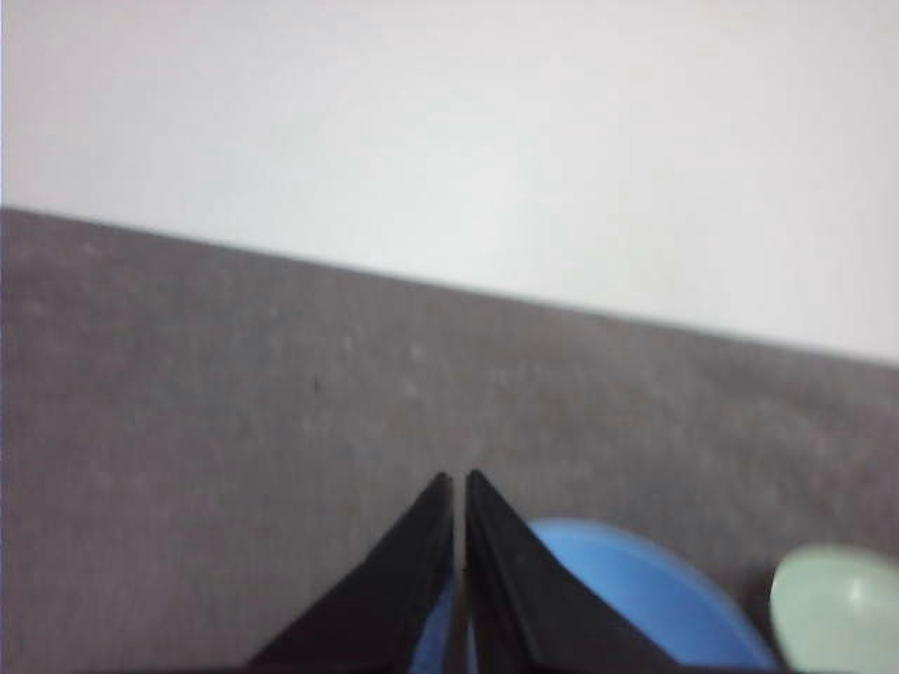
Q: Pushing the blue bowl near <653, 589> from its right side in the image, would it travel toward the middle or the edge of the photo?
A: The middle.
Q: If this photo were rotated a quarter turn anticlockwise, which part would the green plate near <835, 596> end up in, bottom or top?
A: Top.
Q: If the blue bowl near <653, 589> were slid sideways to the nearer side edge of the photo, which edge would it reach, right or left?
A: Right.
